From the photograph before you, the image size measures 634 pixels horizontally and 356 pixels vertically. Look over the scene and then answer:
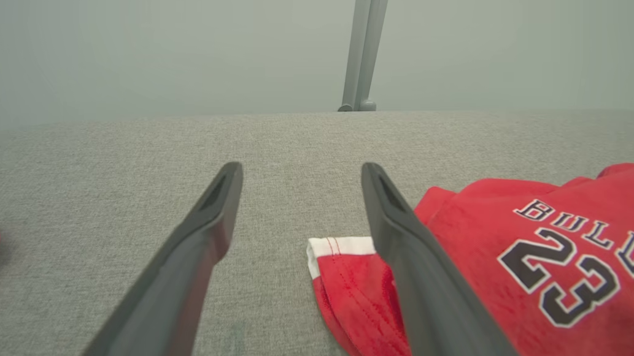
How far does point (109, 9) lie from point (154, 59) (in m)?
0.108

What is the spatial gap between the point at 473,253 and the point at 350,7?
558mm

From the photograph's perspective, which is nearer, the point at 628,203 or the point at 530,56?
the point at 628,203

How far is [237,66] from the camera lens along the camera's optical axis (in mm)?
581

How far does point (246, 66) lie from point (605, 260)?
58.7 centimetres

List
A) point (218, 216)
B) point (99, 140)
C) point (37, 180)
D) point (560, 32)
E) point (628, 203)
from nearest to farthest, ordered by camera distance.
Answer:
point (218, 216)
point (628, 203)
point (37, 180)
point (99, 140)
point (560, 32)

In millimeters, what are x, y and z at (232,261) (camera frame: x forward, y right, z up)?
(180, -51, -50)

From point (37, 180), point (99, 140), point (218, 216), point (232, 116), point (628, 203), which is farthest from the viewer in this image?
point (232, 116)

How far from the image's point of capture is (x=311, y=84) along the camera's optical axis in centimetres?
63.5

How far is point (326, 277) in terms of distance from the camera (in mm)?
170

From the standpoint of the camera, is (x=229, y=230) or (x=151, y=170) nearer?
(x=229, y=230)

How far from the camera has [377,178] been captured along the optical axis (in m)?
0.098

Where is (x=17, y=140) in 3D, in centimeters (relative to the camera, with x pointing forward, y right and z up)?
(27.0, -30.4, 3.7)

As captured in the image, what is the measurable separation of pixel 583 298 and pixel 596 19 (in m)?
0.864

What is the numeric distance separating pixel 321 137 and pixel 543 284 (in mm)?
219

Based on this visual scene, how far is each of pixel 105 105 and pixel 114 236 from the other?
528 millimetres

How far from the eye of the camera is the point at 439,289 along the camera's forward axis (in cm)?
6.5

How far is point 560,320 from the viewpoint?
0.122 metres

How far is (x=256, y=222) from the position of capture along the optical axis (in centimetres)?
20.5

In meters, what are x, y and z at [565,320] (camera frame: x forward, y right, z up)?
(0.122, 0.095, -0.055)

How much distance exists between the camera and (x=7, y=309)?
14.5 cm

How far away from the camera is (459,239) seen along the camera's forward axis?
0.133m
